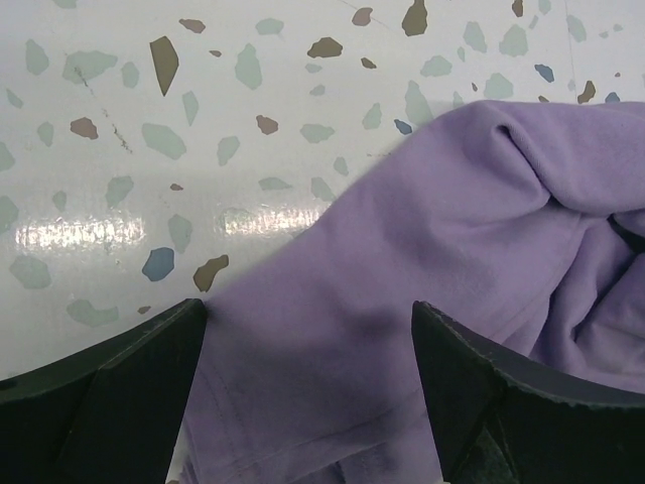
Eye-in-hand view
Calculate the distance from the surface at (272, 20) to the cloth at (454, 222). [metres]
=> Around 0.132 metres
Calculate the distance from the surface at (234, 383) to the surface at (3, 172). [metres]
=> Around 0.126 metres
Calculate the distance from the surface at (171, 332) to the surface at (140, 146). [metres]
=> Around 0.096 metres
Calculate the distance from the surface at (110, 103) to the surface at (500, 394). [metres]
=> Around 0.183 metres
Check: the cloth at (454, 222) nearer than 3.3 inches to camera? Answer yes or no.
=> No
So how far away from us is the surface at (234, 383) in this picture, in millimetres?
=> Around 163 millimetres
